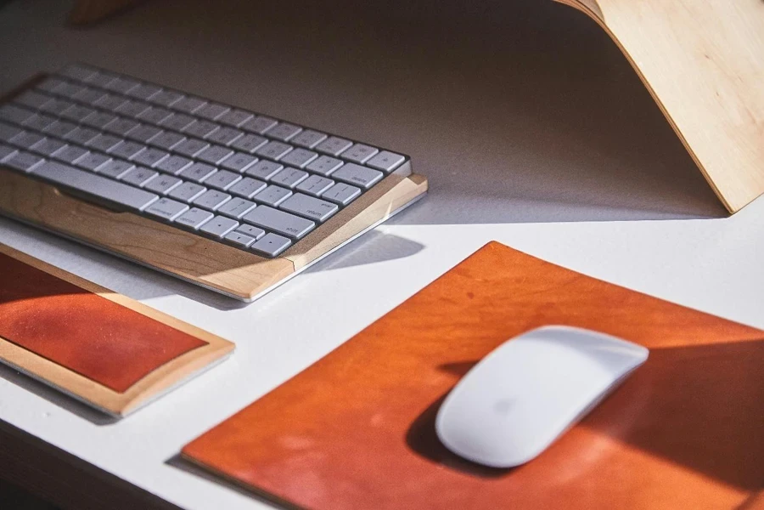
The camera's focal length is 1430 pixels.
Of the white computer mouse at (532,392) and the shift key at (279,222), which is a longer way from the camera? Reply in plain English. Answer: Between the white computer mouse at (532,392) and the shift key at (279,222), the one lying at greater depth is the shift key.
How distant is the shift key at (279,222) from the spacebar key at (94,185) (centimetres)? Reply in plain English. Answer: The estimated distance from the shift key at (279,222) to the spacebar key at (94,185) is 13.2 centimetres.
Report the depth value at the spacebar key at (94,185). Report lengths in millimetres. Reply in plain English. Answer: The camera is separated from the spacebar key at (94,185) by 856 millimetres.
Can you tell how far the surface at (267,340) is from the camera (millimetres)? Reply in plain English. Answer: The surface at (267,340) appears at a camera distance of 732 millimetres.
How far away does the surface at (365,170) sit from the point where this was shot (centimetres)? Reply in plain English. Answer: The surface at (365,170) lies at roughly 83.3 centimetres from the camera.
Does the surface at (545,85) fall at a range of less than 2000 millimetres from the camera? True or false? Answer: True.
